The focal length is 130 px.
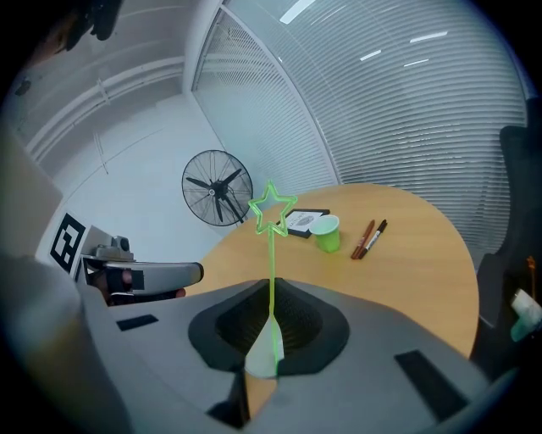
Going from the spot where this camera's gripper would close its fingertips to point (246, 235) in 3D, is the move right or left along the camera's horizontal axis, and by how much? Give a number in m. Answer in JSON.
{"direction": "left", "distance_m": 0.124}

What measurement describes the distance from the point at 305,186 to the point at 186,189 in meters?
1.152

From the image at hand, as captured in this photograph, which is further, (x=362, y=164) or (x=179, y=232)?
(x=179, y=232)

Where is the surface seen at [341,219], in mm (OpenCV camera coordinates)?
(228, 12, 391)

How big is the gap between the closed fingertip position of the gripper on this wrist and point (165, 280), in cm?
10.4

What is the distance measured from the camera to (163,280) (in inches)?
3.94

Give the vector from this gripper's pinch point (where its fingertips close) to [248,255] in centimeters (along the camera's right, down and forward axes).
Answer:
(-8.4, 10.0, 36.6)

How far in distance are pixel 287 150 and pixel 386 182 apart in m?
0.654

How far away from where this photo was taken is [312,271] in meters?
0.285

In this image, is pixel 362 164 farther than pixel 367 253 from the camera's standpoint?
Yes

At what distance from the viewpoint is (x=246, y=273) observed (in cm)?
39.2

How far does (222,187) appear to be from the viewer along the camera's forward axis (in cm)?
118.9

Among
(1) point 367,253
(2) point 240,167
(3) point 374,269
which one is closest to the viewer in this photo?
(3) point 374,269

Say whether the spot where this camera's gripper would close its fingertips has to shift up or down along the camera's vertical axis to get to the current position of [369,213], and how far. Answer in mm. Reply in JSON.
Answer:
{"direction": "up", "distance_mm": 60}

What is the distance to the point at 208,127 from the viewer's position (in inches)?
50.28

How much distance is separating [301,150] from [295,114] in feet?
0.758

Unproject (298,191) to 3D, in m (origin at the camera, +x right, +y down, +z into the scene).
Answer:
(0.216, -0.194, 1.029)

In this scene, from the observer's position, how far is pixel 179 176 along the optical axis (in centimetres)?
124.2

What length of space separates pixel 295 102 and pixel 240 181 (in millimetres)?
802

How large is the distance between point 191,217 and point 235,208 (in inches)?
20.46

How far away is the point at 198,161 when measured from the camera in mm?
1050

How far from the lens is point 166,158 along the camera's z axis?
45.96 inches

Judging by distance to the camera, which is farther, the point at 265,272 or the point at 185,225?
the point at 185,225

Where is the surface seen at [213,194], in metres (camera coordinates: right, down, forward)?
(-0.558, -0.201, 1.153)

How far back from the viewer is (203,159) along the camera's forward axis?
104.9cm

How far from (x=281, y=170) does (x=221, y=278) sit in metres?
0.881

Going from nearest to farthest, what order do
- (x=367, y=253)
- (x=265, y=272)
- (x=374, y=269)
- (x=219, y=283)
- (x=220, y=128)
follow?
(x=374, y=269)
(x=367, y=253)
(x=265, y=272)
(x=219, y=283)
(x=220, y=128)
